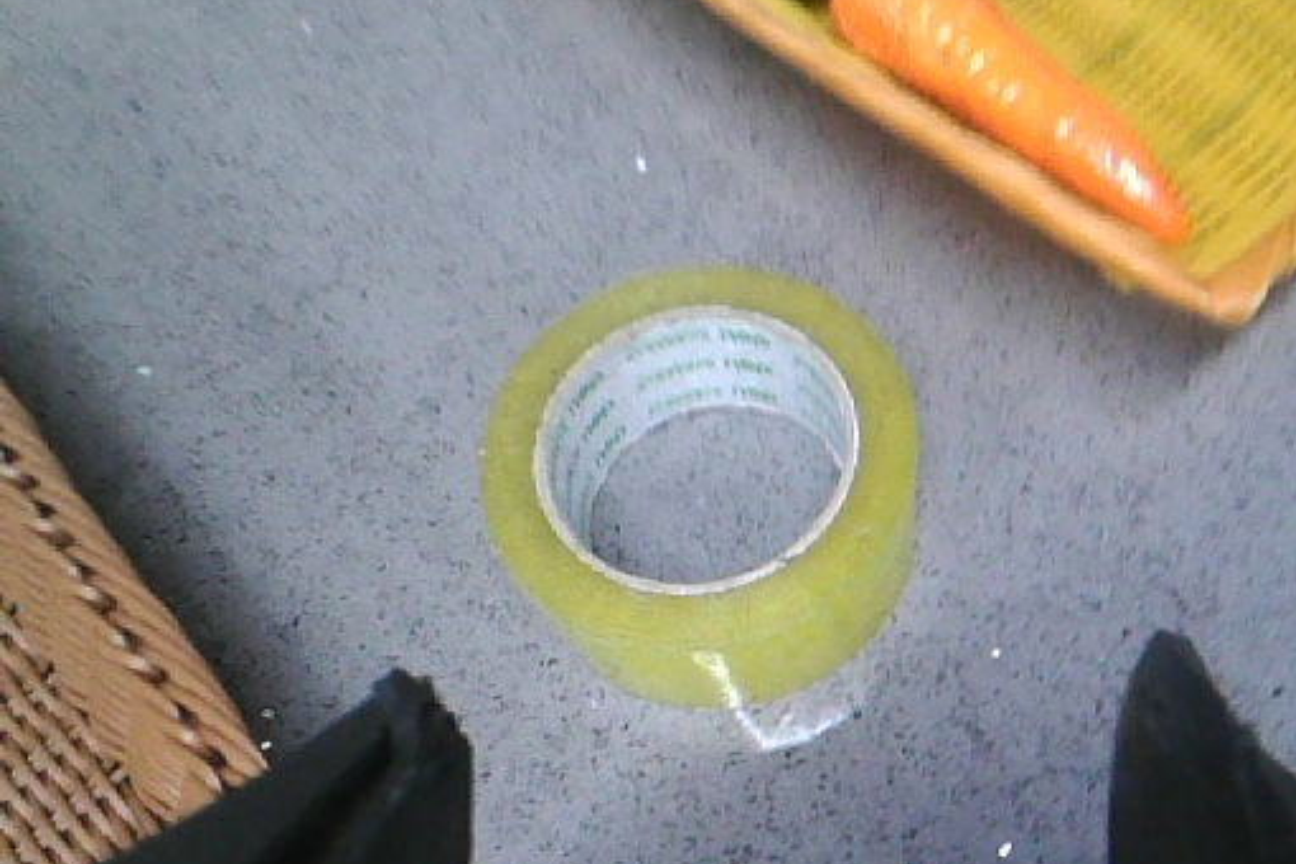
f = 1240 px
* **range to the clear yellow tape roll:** 335 millimeters
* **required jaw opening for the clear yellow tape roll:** 108 millimeters
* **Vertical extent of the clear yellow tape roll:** 48 millimeters
